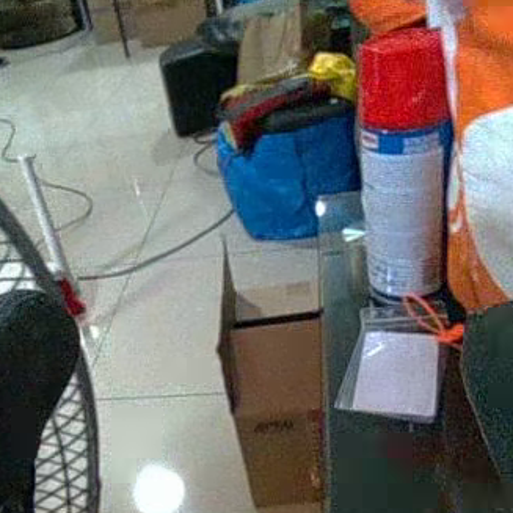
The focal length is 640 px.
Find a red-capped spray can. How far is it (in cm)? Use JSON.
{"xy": [405, 124], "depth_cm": 44.3}
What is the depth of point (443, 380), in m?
0.44
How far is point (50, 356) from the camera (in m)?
0.09
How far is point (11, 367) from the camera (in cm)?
8.1
